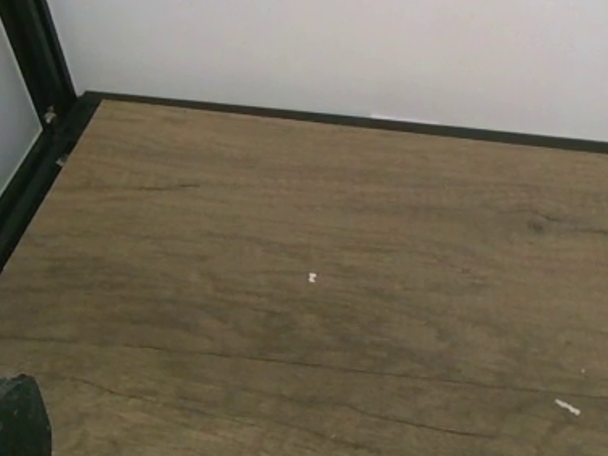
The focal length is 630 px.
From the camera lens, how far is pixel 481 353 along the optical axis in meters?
0.408

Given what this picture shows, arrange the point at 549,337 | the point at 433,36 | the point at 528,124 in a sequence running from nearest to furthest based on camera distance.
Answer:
the point at 549,337
the point at 433,36
the point at 528,124

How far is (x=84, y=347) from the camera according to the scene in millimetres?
412

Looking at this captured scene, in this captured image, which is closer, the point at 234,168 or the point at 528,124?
the point at 234,168

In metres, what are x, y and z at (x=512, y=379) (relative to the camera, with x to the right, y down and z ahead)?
(0.131, 0.095, 0.396)

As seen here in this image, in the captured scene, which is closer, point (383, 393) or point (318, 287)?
point (383, 393)

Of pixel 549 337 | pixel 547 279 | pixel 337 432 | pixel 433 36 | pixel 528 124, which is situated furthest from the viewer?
pixel 528 124

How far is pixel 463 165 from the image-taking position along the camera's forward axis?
51.9 centimetres

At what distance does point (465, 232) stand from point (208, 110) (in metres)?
0.257

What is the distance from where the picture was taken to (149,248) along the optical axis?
462 mm

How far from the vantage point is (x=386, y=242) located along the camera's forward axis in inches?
18.37

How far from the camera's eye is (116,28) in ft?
1.798

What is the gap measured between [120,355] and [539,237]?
12.10 inches

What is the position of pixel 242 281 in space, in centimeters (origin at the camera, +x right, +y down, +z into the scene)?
(-4.2, 3.6, 44.4)

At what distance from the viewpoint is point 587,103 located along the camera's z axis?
0.533 m

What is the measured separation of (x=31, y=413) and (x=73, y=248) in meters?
0.387

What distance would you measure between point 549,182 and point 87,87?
1.411 feet

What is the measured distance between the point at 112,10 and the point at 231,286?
270mm

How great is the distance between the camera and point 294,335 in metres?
0.417

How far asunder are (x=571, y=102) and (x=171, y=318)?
378 millimetres

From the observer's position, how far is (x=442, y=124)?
57.4 centimetres

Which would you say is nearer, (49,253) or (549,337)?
(549,337)

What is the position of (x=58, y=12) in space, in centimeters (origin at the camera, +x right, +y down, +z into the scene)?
(-21.2, -18.7, 54.4)
